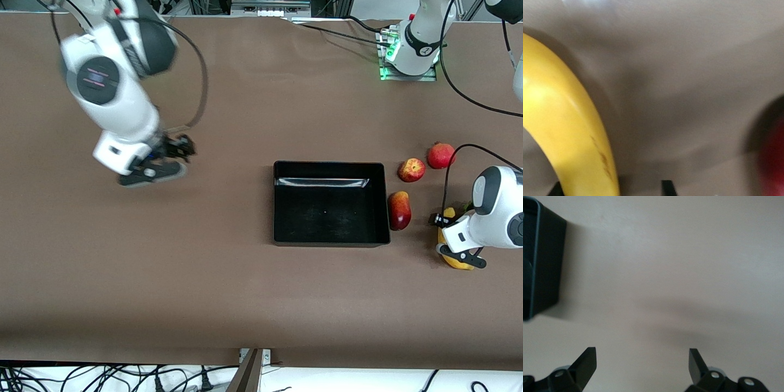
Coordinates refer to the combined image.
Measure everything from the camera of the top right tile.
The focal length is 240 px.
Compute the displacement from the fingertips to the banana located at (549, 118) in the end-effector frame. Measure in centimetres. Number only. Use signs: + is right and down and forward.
(-3.0, -5.8, -4.1)
